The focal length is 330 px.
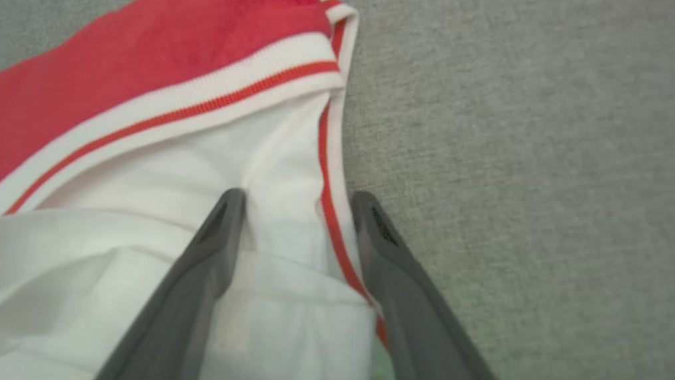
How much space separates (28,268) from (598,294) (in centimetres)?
16.5

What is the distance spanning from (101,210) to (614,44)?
0.167m

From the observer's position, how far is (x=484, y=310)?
9.3cm

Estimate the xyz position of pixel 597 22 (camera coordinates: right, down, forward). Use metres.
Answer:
(0.082, -0.053, 0.107)

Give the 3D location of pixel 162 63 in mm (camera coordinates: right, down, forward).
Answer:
(-50, -36, 87)

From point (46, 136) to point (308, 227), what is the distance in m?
0.087

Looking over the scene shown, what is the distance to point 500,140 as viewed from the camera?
100mm

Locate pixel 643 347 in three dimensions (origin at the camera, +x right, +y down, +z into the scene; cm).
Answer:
(8.1, 4.2, 9.1)

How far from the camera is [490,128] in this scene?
10.1 cm

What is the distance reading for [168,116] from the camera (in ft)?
0.283

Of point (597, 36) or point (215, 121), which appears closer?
point (215, 121)

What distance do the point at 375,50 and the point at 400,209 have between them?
52 mm

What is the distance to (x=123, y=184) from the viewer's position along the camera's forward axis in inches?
3.70

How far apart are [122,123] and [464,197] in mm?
101

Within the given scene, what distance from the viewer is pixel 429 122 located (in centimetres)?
10.2

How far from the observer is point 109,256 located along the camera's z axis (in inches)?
3.57

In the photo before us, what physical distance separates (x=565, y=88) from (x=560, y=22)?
2.3 centimetres

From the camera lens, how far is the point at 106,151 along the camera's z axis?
87 mm

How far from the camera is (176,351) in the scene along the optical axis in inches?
2.33
